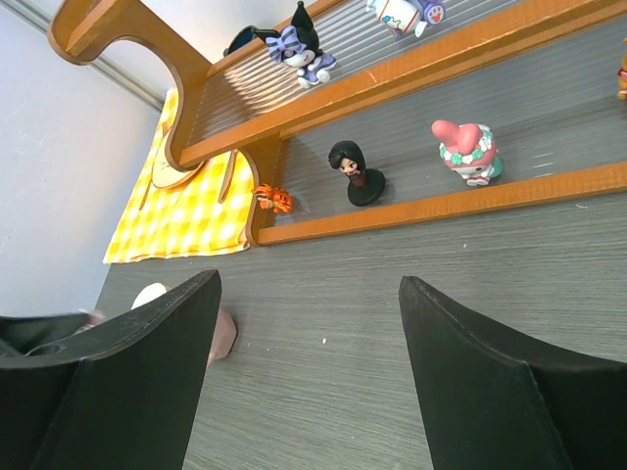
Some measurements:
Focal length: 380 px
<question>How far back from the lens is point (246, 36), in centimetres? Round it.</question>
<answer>Somewhere near 68 cm.</answer>
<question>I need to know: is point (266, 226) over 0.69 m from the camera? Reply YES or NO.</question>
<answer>NO</answer>
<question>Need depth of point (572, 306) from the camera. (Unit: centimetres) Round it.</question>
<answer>The depth is 28 cm.</answer>
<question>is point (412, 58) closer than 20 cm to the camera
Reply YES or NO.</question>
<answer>NO</answer>
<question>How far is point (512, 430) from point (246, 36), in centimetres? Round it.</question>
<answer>Straight line: 74 cm.</answer>
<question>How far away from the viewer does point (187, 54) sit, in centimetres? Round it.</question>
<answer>Roughly 44 cm from the viewpoint.</answer>
